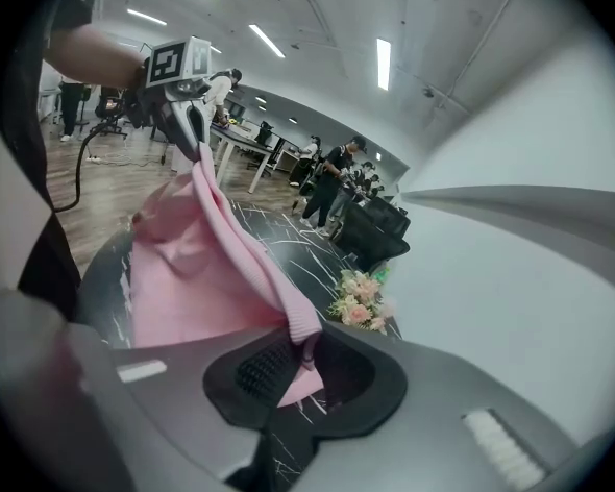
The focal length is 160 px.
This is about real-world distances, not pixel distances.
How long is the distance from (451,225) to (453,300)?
729 mm

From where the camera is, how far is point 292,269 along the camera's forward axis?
16.73 inches

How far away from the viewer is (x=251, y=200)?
90.41 inches

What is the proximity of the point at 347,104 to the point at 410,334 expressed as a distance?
4.689 metres

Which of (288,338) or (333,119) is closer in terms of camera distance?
(288,338)

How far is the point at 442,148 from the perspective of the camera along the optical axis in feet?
6.331

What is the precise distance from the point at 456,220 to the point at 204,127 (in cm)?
156.0

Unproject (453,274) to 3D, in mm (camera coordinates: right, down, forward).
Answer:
(840, 170, 697)

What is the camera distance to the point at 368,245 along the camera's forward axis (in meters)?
1.139

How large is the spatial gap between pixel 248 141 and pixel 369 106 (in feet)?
10.518

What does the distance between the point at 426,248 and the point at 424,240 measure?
0.159 metres

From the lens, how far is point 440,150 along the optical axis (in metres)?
1.971

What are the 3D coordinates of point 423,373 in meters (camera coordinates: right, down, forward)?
(0.041, 0.046, 0.039)

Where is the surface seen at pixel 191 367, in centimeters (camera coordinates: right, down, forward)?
(-4.4, 4.6, 4.3)

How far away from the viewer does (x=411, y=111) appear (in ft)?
7.940

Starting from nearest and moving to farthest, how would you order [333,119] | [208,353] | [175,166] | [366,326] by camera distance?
[208,353] < [366,326] < [175,166] < [333,119]

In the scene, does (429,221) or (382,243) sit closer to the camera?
(382,243)

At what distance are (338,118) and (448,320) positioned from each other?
4559 mm

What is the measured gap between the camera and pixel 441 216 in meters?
1.230

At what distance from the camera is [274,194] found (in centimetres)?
301.3

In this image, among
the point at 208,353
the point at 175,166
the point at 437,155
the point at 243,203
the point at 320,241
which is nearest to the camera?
the point at 208,353

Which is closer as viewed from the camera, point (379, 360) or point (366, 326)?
point (379, 360)

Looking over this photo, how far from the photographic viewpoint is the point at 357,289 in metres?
0.380
